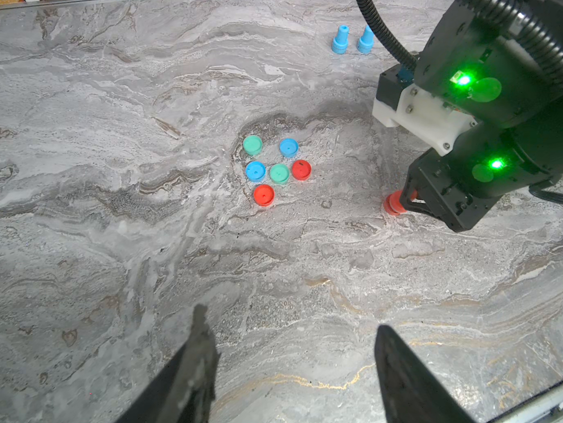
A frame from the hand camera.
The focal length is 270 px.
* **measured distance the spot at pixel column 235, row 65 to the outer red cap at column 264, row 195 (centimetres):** 22.6
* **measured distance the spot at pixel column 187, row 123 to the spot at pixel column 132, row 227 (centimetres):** 15.1
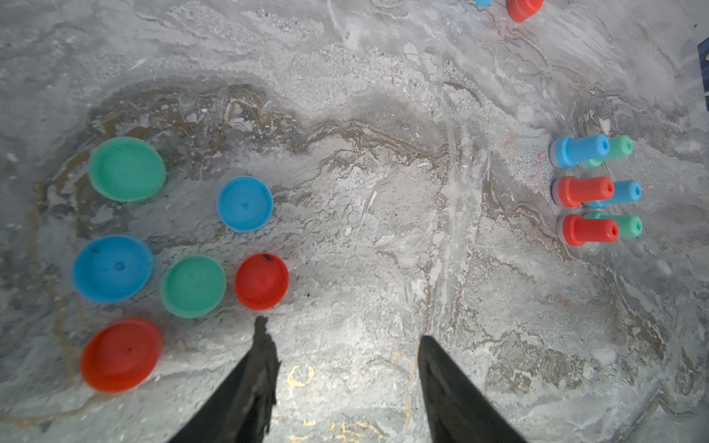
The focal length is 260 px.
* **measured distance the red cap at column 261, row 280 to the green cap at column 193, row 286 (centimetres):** 3.1
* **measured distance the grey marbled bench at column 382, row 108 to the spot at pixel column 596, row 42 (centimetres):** 28.8
